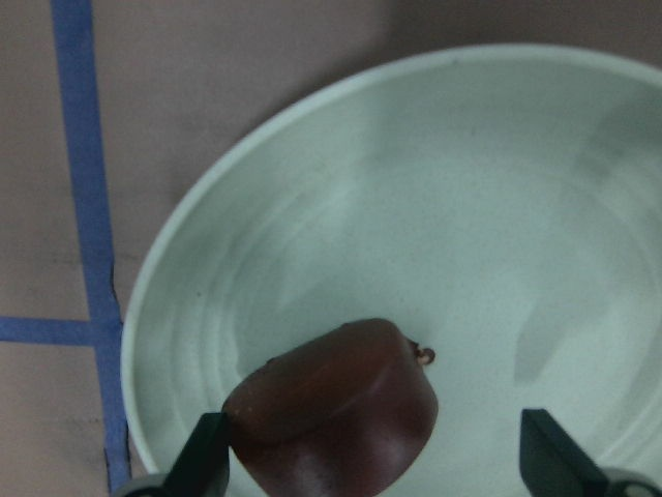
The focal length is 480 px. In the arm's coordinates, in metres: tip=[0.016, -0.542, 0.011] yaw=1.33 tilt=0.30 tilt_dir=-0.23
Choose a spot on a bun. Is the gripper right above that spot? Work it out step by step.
Bun: at (336, 405)
Spot straight below the gripper: (368, 401)
Gap right in the picture ≈ -0.011 m
Gap up in the picture ≈ 0.028 m
Picture right, in the arm's axes = (cos(yaw), sin(yaw)) = (cos(1.33), sin(1.33)) = (0.238, 0.971)
Picture up, in the arm's axes = (-sin(yaw), cos(yaw)) = (-0.971, 0.238)
Move = gap right × picture right + gap up × picture up = -0.011 × (0.238, 0.971) + 0.028 × (-0.971, 0.238) = (-0.030, -0.004) m
New position = tip + move = (0.016, -0.542) + (-0.030, -0.004) = (-0.014, -0.546) m
Distance to move = √((-0.030)² + (-0.004)²) = 0.030 m
Lined up (within 0.02 m)? 0.030 ≥ 0.02, so no
